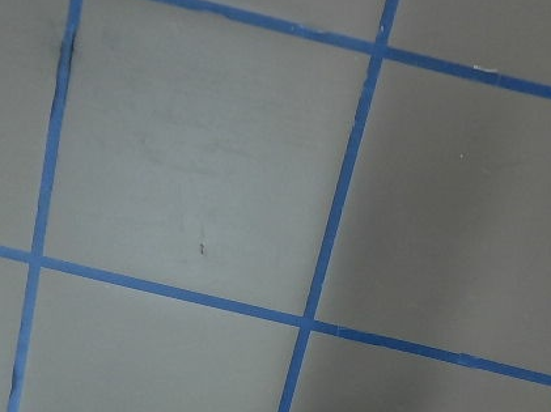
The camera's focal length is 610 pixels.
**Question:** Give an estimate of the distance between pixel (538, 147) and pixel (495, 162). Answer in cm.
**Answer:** 3.7 cm

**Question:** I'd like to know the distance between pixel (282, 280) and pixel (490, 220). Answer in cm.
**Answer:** 18.4 cm

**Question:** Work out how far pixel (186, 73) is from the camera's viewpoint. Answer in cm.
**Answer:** 49.7 cm

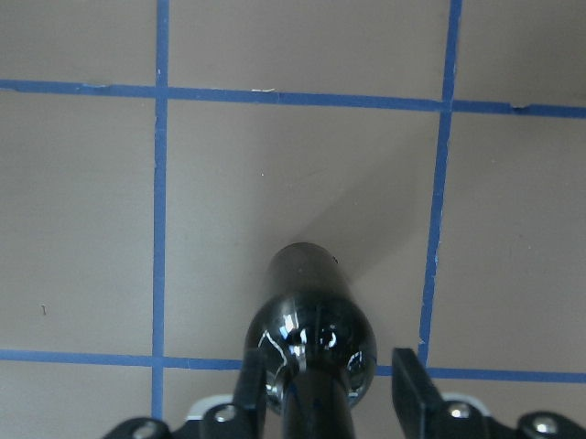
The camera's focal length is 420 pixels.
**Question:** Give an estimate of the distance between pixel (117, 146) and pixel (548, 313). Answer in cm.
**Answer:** 41.1 cm

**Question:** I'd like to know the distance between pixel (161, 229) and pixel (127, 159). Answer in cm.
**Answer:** 6.6 cm

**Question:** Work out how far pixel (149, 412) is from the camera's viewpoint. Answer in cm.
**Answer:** 39.3 cm

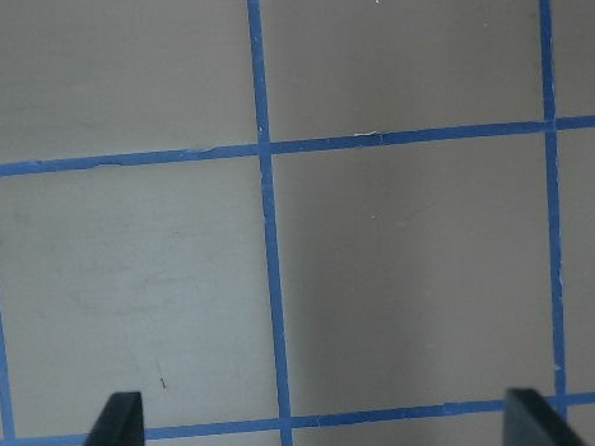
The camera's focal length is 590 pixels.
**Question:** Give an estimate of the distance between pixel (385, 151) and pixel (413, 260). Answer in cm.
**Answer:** 9.7 cm

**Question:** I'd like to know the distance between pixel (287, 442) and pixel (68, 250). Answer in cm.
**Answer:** 25.3 cm

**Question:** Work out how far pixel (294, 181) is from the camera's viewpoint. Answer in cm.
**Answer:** 49.9 cm

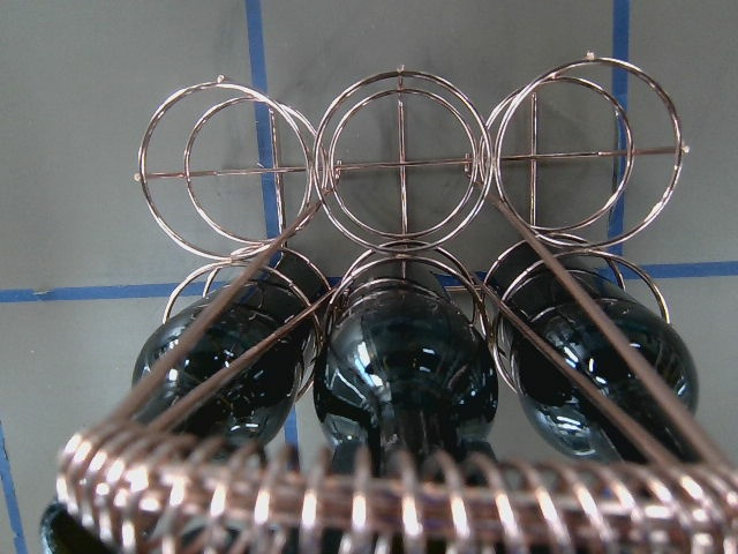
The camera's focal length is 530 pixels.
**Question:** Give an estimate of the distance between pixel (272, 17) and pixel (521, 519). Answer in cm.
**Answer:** 34.7 cm

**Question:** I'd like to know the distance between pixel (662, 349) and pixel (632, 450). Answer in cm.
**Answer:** 4.2 cm

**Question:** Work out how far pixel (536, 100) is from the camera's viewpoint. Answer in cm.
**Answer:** 35.3 cm

